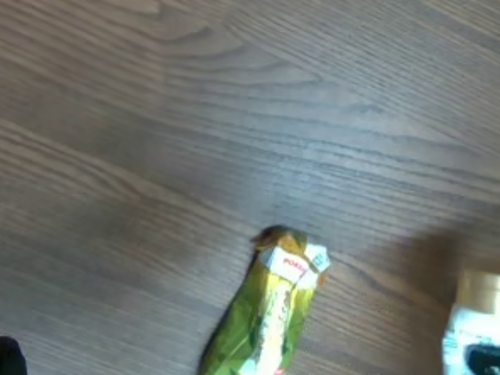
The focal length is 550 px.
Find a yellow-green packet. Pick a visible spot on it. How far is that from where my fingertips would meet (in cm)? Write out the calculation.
Where the fingertips would meet: pixel (300, 370), depth ≈ 9.5 cm
Yellow-green packet: pixel (252, 348), depth ≈ 37.8 cm
Forward = object depth - fingertip depth = 37.8 - 9.5 = 28.3 cm
Right of the fingertips ≈ -3.6 cm
Down from the fingertips ≈ 8.5 cm
Distance = √(forward² + right² + down²) = √(28.3² + (-3.6)² + 8.5²) = 29.8 cm
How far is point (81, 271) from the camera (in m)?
0.398
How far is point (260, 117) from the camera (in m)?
0.419
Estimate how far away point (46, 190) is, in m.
0.392
